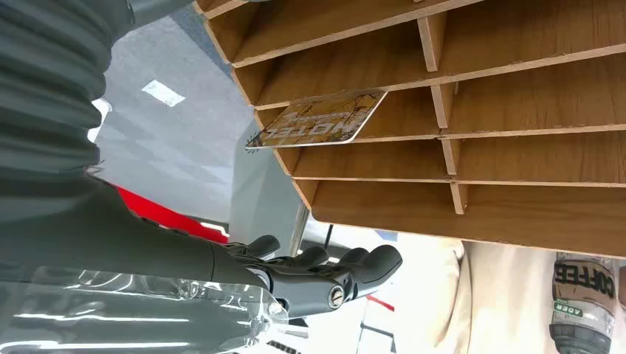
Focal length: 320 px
From this vantage point, how far off is the spot at pixel (607, 290)? [centimetres]
Maybe 55.1 cm.
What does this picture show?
A dark robotic hand is near a brown wooden unit with compartments, with a thin patterned card sticking out of it.
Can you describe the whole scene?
A dark mechanical hand with a ribbed sleeve and a shiny clear cover comes in from the left, beside a wooden unit divided into compartments. A flat brown patterned card sticks out of the unit, and a container labelled coffee is at the lower right. A grey surface and a red strip can be seen behind the hand.
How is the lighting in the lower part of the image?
Very bright and overexposed
